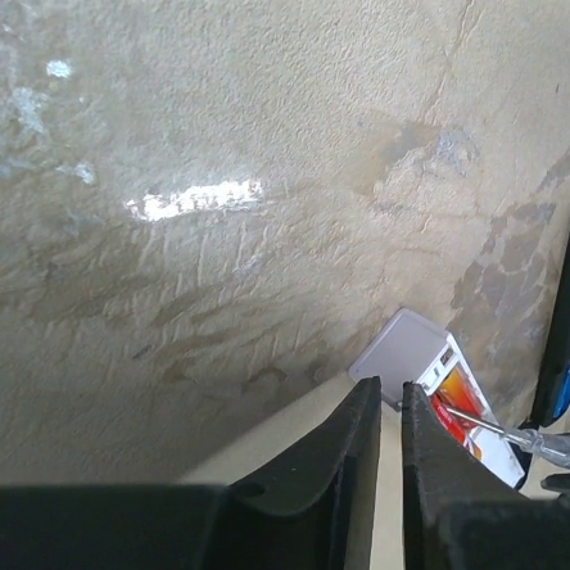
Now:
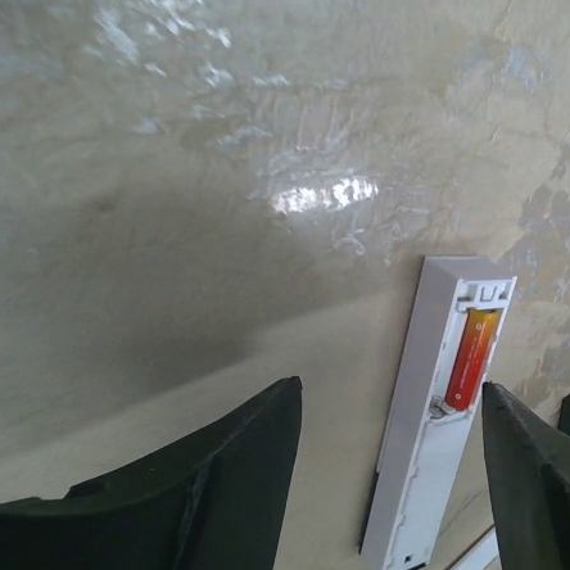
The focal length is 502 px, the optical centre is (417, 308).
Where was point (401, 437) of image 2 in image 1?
hidden
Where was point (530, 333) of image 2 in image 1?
hidden
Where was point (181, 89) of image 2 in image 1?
[24, 247]
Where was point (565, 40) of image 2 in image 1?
[495, 116]
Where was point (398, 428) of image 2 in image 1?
hidden
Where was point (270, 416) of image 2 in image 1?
on the gripper
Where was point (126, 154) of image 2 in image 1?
out of view
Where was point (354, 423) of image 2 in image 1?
hidden
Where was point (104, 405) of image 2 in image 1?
out of view
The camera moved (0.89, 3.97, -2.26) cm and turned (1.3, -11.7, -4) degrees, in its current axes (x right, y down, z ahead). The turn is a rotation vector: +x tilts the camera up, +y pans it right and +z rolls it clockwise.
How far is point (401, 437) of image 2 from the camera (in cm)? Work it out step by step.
Match in image 1: hidden, so can't triangulate
Estimated depth ≈ 20.2 cm
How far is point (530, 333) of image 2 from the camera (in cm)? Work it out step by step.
Match in image 1: hidden, so can't triangulate
Estimated depth ≈ 24.4 cm
